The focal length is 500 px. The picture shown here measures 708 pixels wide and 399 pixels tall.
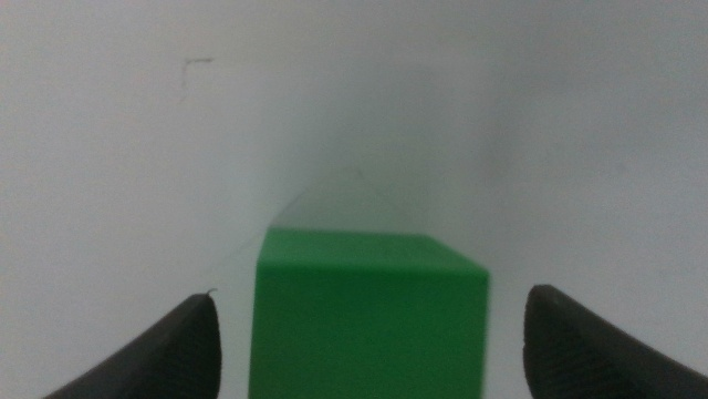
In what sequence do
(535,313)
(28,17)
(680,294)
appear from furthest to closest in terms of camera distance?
(680,294) > (28,17) > (535,313)

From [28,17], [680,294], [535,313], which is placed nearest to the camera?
[535,313]

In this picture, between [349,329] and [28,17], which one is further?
[28,17]

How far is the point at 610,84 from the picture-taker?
0.168m

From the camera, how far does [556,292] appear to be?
0.369 ft

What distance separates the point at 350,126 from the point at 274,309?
0.067m

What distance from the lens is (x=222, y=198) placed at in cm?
15.3

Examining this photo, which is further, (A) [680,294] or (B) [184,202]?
(A) [680,294]

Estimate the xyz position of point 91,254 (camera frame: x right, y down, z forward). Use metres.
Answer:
(-0.079, 0.015, 0.149)

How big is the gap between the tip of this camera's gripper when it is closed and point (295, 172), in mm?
58

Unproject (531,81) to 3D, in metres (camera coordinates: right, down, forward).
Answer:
(0.056, -0.039, 0.164)

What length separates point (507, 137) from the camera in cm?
16.4

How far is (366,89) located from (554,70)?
6.3cm

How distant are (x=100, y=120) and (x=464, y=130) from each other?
4.36 inches

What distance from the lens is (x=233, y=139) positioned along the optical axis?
153mm

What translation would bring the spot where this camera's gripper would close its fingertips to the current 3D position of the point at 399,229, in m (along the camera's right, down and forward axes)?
(0.009, -0.020, 0.042)

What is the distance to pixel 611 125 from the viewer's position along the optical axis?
0.168m

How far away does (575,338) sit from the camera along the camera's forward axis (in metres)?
0.093

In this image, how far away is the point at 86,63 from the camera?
0.146 metres

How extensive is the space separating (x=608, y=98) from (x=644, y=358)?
110 mm

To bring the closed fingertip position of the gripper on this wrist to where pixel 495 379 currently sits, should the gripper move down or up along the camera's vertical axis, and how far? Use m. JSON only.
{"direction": "down", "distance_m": 0.030}

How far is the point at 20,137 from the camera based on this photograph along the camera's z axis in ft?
0.476

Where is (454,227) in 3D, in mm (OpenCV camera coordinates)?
(31, 8, 163)

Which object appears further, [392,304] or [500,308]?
[500,308]

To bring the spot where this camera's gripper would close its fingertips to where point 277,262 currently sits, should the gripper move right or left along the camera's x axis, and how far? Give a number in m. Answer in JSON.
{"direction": "left", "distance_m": 0.023}

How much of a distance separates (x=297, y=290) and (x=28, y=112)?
99 millimetres

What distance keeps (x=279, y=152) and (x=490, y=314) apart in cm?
8.7
